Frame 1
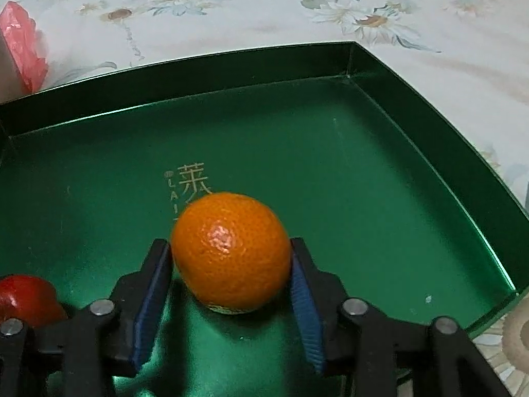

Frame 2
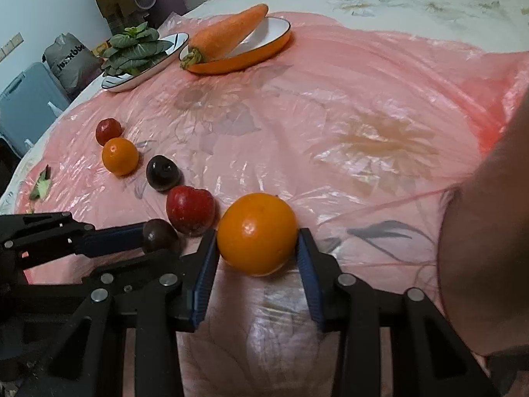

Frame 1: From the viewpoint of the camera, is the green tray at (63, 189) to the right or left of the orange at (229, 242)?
left
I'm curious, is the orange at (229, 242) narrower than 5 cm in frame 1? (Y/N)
Y
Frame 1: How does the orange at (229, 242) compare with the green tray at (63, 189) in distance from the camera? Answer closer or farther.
closer
